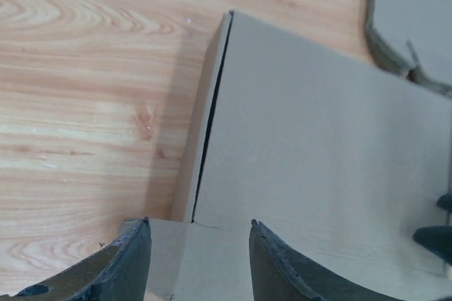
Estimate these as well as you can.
distance from fingertips to the box at x=318, y=153: 17 cm.
